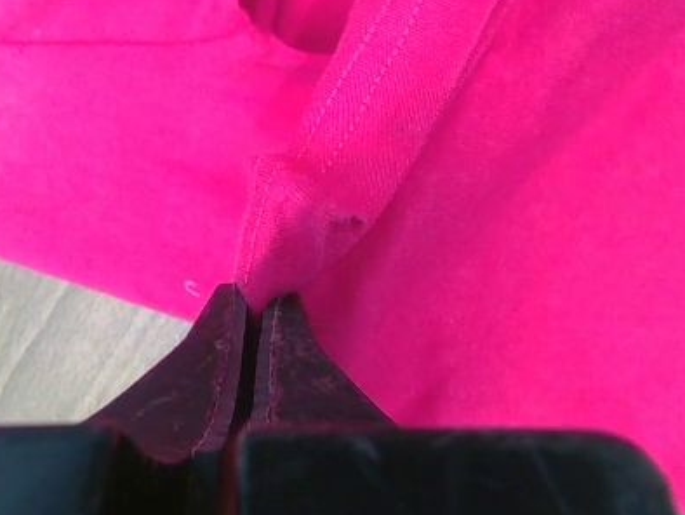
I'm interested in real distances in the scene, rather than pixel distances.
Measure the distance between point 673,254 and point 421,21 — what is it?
0.300 ft

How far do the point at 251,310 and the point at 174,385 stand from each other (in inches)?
1.45

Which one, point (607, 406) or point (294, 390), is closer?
point (294, 390)

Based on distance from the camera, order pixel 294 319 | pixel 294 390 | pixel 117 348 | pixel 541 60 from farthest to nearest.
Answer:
pixel 117 348
pixel 541 60
pixel 294 319
pixel 294 390

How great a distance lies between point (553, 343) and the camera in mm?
191

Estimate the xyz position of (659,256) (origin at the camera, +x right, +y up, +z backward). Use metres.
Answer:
(0.081, 0.000, -0.180)

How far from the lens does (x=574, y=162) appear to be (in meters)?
0.174

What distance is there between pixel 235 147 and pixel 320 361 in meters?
0.109

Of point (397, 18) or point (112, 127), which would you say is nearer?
point (397, 18)

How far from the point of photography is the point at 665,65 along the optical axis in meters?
0.166

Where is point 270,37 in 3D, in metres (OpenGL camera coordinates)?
(-0.019, 0.057, -0.173)

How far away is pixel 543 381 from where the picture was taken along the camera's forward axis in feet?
0.637

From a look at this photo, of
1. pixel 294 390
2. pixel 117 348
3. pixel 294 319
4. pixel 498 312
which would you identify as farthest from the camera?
pixel 117 348

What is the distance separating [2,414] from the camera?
10.08 inches

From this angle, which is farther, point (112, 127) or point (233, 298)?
point (112, 127)

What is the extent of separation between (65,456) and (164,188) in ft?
0.584

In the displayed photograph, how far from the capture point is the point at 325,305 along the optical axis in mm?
180

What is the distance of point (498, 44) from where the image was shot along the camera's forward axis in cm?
16.2

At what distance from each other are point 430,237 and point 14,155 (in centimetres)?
13.4

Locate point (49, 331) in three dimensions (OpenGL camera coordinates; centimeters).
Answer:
(-10.6, -2.7, -23.9)

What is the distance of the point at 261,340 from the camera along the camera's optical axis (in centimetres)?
10.9

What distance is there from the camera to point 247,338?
0.112 m
